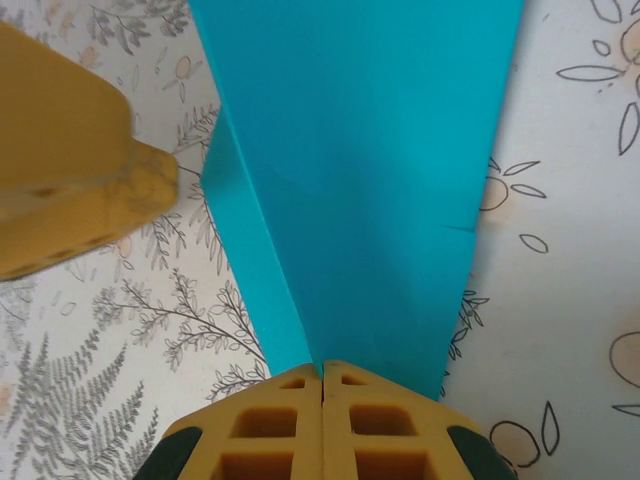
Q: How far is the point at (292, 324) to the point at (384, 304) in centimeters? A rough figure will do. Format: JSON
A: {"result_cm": 3}
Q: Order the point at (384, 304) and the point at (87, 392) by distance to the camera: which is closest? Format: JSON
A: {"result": "point at (384, 304)"}
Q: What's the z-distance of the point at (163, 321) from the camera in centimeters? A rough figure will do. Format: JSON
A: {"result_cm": 14}
